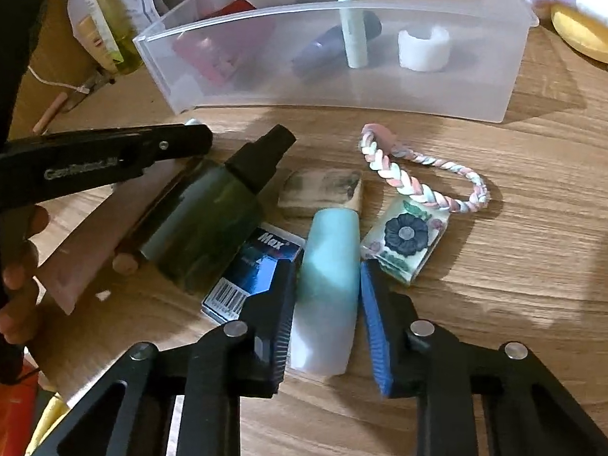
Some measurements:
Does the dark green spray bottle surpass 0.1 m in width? No
